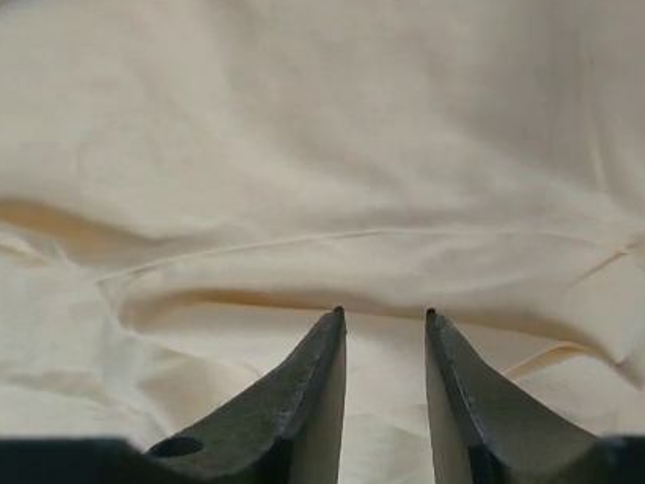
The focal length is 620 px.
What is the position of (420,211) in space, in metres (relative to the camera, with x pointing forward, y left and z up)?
(0.208, -0.034, 0.010)

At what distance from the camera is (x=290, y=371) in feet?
0.35

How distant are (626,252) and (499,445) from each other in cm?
15.4

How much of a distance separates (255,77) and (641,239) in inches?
5.48

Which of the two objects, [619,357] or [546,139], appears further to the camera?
[619,357]

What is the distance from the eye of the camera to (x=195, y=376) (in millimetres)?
291

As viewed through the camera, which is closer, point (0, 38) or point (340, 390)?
point (340, 390)

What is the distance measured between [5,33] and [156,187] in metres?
0.07

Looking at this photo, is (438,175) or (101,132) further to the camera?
(101,132)

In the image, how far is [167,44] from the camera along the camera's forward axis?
0.20 m

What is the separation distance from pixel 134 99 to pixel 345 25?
75mm

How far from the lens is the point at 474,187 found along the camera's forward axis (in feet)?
0.66

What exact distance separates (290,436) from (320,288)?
0.505 ft

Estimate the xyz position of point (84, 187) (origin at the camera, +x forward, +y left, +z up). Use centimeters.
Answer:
(24.4, 9.0, 2.1)

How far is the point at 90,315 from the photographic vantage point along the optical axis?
0.979 ft

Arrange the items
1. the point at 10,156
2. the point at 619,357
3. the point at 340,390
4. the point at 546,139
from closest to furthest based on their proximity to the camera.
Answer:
the point at 340,390 → the point at 546,139 → the point at 619,357 → the point at 10,156

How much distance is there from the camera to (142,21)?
191 millimetres

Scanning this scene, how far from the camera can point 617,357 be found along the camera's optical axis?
0.22 m

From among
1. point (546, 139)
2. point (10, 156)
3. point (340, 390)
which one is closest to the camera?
point (340, 390)

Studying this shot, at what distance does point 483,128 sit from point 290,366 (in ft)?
0.38

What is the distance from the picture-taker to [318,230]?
222 mm

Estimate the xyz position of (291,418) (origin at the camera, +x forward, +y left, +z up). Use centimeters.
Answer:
(8.7, 0.4, -2.5)

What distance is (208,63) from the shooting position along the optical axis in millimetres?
198
